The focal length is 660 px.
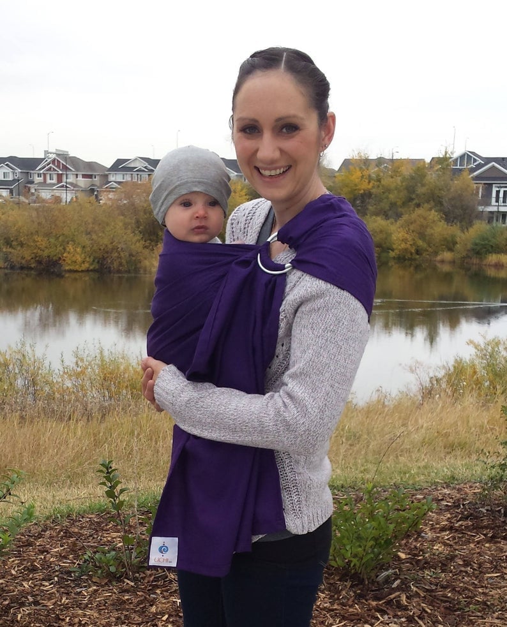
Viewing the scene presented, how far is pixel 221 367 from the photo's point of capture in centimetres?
129

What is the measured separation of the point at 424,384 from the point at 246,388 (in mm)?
9021

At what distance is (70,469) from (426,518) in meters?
3.07

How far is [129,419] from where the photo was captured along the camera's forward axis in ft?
22.5

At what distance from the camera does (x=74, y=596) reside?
2.39 metres

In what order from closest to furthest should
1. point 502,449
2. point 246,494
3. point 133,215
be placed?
point 246,494 < point 502,449 < point 133,215

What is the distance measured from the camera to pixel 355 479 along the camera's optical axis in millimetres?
3947

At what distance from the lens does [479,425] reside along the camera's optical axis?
19.8ft

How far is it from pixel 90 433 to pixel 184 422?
5372 millimetres

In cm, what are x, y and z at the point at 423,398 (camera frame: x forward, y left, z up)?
(866, -222, -111)

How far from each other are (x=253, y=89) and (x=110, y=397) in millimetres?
8033

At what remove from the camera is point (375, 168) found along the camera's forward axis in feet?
142

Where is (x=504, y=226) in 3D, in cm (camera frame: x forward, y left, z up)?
(3622, -1368, 474)

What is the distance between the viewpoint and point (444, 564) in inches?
104

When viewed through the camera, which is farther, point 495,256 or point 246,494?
point 495,256

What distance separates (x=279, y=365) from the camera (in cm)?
126

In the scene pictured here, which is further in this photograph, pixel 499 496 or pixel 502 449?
pixel 502 449

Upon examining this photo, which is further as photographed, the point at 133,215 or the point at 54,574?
the point at 133,215

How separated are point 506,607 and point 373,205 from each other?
40143 mm

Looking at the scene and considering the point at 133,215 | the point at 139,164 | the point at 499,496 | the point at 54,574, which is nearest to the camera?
the point at 54,574

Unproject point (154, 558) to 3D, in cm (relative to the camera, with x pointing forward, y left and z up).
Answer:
(137, 21, -51)

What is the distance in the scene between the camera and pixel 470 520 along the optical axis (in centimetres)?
305

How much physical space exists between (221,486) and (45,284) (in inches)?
1023
